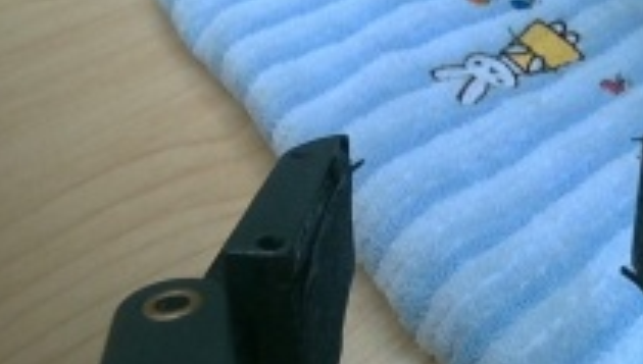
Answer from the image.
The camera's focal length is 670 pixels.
Where in the image do you see the towel, and how far from the camera (in cm)?
497,136, 19.4 centimeters
Give me the range from the camera to pixel 47,172.
About 22.3 centimeters.
